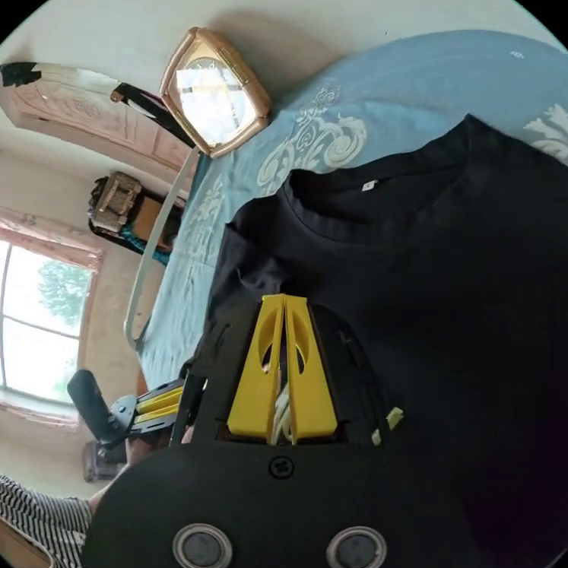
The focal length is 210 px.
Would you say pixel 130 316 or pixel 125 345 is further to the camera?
pixel 125 345

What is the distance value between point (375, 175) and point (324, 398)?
0.816 feet

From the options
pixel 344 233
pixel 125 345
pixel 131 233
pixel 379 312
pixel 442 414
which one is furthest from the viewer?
pixel 125 345

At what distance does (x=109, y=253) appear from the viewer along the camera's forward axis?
243.0 centimetres

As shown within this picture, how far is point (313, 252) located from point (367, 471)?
0.775ft

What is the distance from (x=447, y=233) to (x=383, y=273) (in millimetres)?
70

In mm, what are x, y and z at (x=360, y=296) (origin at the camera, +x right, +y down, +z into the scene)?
(74, 11, 199)

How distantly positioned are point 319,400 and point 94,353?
3.968 metres

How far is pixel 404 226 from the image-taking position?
183 millimetres

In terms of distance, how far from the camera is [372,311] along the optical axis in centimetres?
18.5

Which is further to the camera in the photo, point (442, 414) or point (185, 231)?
point (185, 231)

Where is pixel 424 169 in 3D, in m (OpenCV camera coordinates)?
(0.144, -0.121, 0.177)

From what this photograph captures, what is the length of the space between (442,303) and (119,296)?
3594 millimetres

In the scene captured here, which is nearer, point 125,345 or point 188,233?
point 188,233

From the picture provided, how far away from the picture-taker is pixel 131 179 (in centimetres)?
175.4

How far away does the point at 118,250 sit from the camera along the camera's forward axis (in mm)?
2512

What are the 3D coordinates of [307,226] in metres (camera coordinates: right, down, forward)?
(0.031, -0.075, 0.274)

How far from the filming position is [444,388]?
0.121 m

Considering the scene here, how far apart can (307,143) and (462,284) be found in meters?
0.366

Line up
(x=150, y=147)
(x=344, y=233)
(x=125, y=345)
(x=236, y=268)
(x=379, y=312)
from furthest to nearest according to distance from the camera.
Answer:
1. (x=125, y=345)
2. (x=150, y=147)
3. (x=236, y=268)
4. (x=344, y=233)
5. (x=379, y=312)

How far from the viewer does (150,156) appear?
1513 mm

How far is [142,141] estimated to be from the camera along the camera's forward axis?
1.272 m

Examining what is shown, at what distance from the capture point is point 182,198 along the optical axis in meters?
1.987
